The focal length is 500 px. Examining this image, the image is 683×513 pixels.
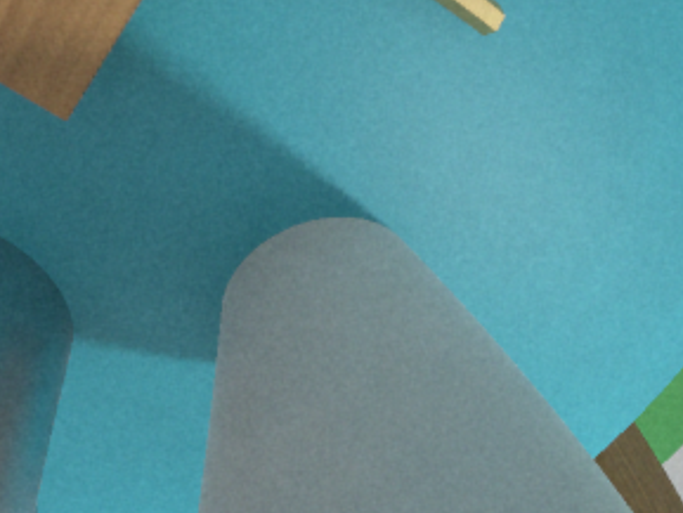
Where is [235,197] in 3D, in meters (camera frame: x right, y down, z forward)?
(-0.024, -0.014, 0.112)

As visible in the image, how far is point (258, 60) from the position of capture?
0.10 meters

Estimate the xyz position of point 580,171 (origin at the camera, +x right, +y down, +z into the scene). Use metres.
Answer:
(0.074, -0.022, 0.140)

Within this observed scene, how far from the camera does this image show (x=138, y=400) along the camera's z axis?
0.476 feet

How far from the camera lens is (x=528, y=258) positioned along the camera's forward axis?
0.503 ft

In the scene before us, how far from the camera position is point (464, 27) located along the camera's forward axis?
10.5cm

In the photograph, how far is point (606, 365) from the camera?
0.704 feet

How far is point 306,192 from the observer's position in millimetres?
117

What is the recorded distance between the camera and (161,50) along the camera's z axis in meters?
0.09

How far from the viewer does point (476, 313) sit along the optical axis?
16.0 centimetres
